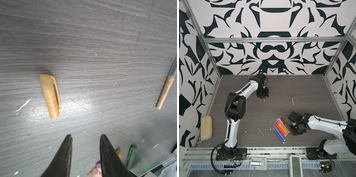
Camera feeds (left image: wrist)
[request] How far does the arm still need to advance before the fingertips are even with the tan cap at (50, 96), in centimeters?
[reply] 4.2
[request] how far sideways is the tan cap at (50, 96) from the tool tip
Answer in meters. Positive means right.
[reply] -0.042
